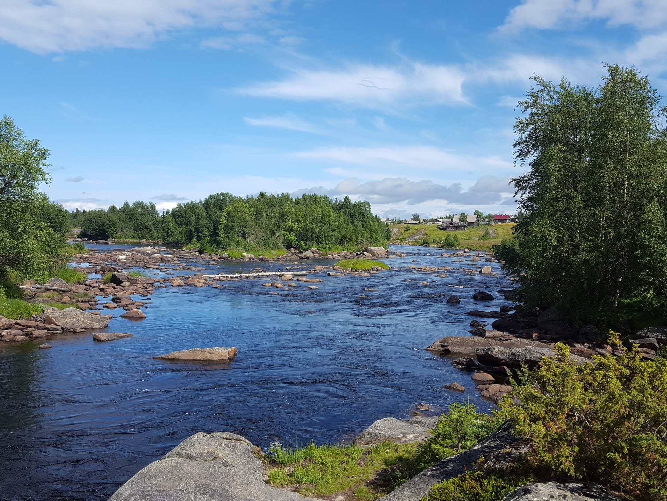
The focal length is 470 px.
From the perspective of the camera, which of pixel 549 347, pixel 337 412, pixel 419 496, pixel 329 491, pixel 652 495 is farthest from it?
pixel 549 347

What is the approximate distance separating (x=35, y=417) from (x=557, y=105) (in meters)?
42.8

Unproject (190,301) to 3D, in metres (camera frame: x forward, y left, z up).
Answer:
(51.16, 15.32, -5.55)

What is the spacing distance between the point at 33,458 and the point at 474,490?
1553cm

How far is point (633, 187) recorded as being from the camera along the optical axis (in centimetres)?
3258

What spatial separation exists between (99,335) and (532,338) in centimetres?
3126

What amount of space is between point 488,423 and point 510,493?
5.88m

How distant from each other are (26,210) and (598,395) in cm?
4413

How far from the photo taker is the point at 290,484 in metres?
13.1

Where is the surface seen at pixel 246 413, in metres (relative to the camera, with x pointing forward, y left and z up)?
(20.51, 3.76, -7.09)

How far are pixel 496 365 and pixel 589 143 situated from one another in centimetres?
2263

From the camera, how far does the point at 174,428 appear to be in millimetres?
18921

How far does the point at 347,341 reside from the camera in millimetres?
34208

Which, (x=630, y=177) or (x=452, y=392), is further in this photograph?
(x=630, y=177)

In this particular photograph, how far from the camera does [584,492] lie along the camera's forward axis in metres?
7.28

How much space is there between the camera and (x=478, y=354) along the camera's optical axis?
27.3 metres

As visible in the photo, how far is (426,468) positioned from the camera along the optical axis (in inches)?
447

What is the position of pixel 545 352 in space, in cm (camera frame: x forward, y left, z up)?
(2487, -1163, -558)

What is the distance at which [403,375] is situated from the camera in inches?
1023

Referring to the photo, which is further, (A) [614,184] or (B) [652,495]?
(A) [614,184]

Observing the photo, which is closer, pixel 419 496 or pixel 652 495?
pixel 652 495

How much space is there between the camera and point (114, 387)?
79.5 feet

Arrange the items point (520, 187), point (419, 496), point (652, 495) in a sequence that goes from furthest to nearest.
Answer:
point (520, 187) > point (419, 496) > point (652, 495)
